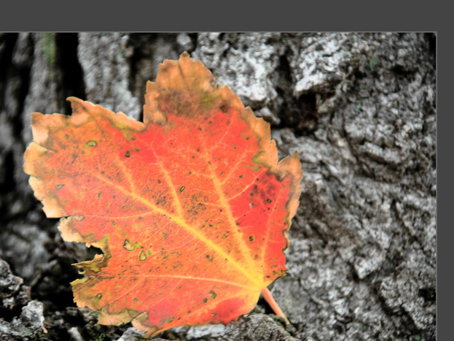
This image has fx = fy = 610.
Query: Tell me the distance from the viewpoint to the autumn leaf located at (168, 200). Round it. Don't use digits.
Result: Six inches
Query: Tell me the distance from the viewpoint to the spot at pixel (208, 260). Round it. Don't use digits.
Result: Six inches
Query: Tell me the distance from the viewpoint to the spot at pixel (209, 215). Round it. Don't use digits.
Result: Six inches
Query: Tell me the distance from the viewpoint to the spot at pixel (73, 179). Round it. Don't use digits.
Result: Six inches
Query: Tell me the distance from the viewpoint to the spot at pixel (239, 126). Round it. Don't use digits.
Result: Six inches
